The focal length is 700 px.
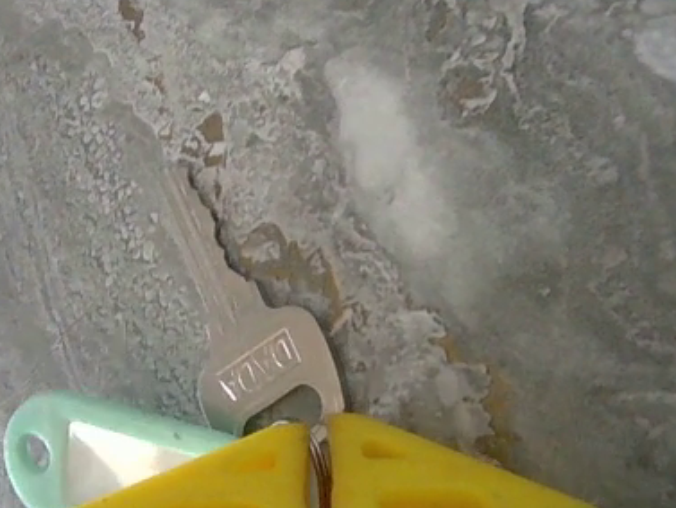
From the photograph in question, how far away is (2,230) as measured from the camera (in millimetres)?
147

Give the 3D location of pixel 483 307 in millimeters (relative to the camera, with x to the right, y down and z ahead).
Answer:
(18, 7, 90)

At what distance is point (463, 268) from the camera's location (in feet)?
0.299

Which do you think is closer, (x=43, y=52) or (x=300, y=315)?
(x=300, y=315)

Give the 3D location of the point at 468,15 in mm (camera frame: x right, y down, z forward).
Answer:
(18, -32, 92)

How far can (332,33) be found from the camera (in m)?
0.104

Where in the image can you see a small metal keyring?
(316, 467)

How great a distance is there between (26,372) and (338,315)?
0.245 ft

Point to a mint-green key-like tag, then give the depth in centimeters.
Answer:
(86,449), 10.9 centimeters

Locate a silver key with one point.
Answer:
(248, 332)

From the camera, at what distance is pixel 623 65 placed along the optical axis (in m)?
0.081

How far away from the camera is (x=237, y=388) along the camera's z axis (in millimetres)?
109

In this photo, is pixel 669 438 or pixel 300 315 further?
pixel 300 315

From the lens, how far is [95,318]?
12.9 cm

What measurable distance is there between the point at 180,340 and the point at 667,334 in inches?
2.88

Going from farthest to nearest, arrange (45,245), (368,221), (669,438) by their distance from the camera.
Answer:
(45,245) > (368,221) > (669,438)

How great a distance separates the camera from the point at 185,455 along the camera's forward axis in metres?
0.102

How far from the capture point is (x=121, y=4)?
0.130 meters

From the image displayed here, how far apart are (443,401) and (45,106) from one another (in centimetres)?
10.2

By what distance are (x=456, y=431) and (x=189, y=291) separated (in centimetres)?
5.0
